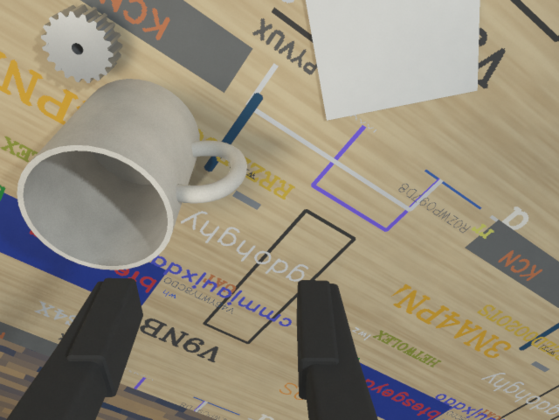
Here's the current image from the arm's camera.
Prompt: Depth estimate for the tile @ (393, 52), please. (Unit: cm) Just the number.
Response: 28.2

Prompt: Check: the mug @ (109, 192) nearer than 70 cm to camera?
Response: yes

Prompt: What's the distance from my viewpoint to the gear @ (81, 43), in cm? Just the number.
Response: 26.5

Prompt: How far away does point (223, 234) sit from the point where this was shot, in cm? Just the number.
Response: 36.9

